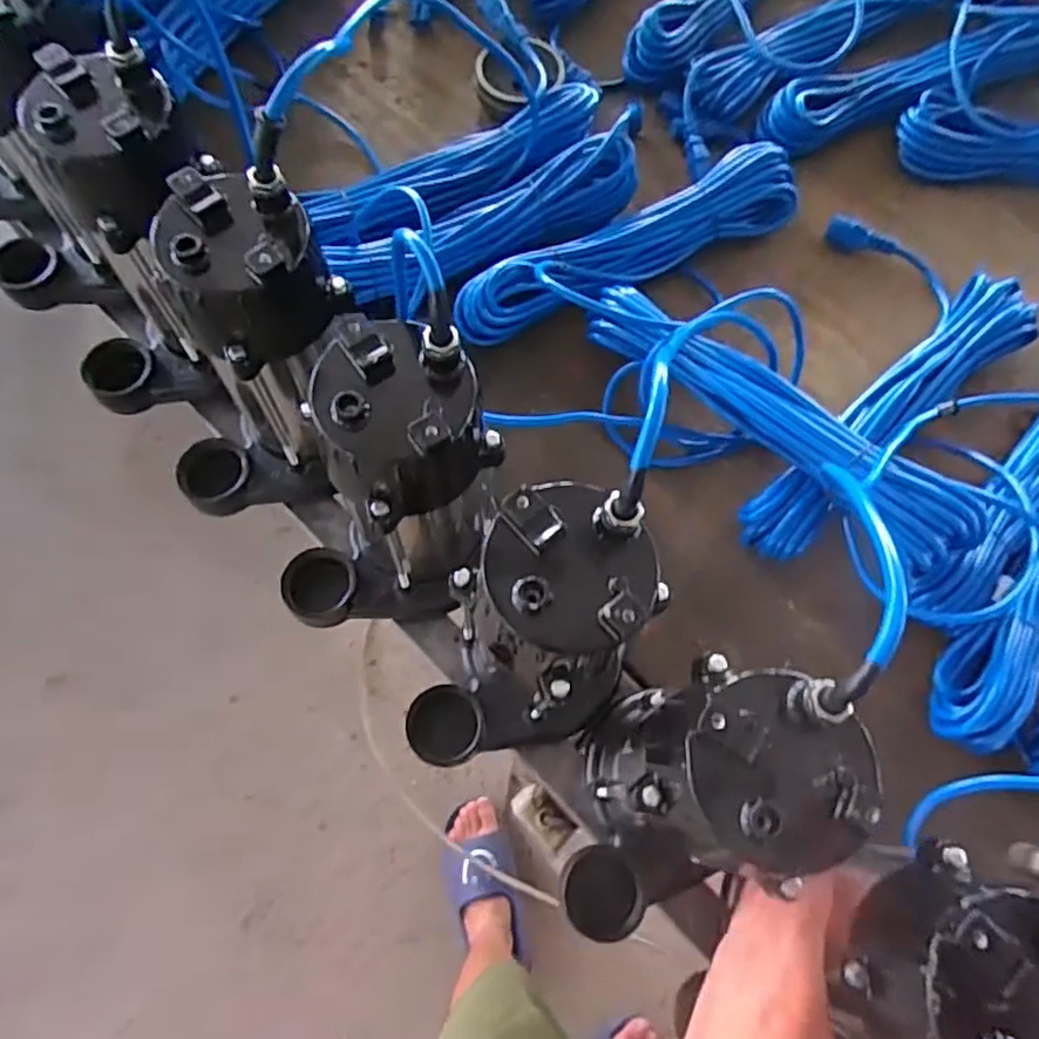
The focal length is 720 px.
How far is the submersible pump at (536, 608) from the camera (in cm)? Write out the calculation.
Edge pixels: (618, 491), (454, 766)
Actual size ≈ 18.6 cm
Apparent size = √((618 - 454)² + (766 - 491)²) = 320 px
Distance = focal length · actual size / apparent size = 720 · 18.6 / 320 = 41.9 cm
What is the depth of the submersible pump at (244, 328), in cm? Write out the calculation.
Edge pixels: (213, 163), (251, 506)
Actual size ≈ 23.0 cm
Apparent size = √((251 - 213)² + (506 - 163)²) = 345 px
Distance = focal length · actual size / apparent size = 720 · 23.0 / 345 = 48.0 cm
